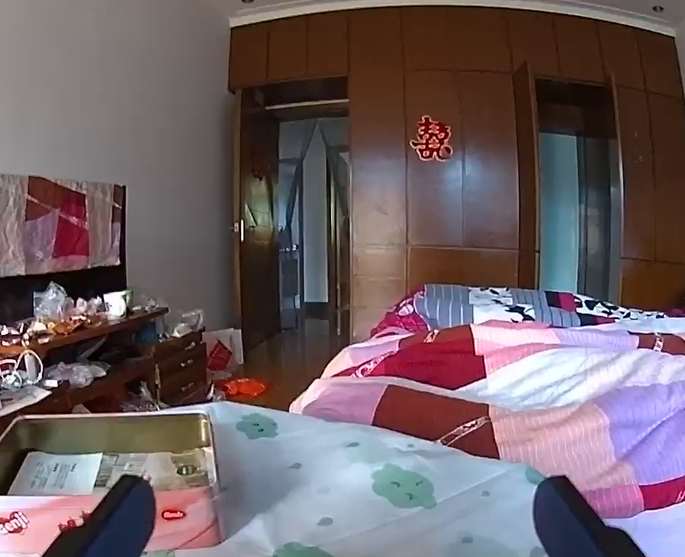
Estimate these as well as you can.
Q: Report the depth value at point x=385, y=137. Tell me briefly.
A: Estimated at 10.4 feet.
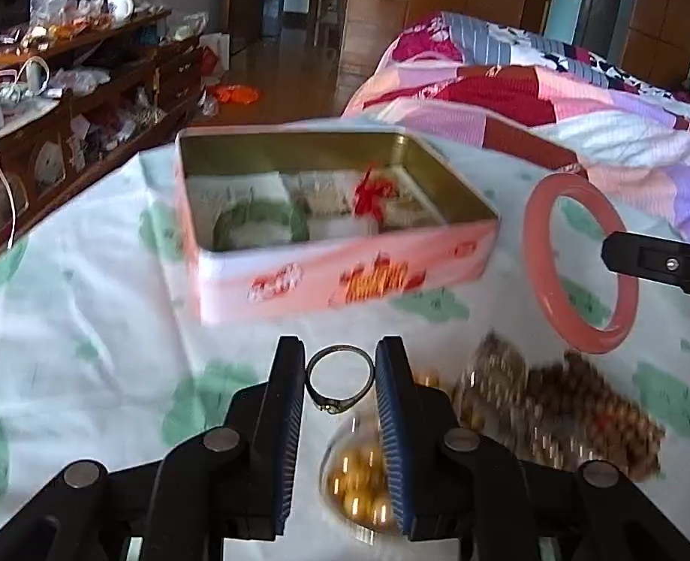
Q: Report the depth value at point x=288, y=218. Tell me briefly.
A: Estimated at 1.0 feet.
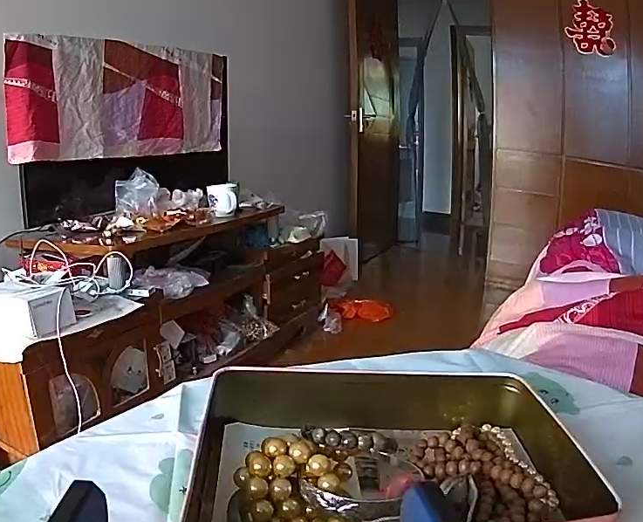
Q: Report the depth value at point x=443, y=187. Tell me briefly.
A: Estimated at 14.0 feet.
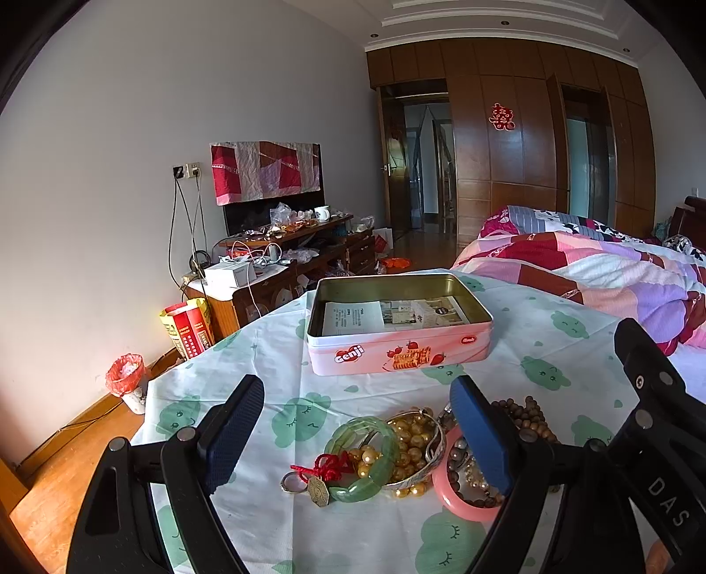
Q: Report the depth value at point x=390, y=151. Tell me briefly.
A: Estimated at 9.9 feet.
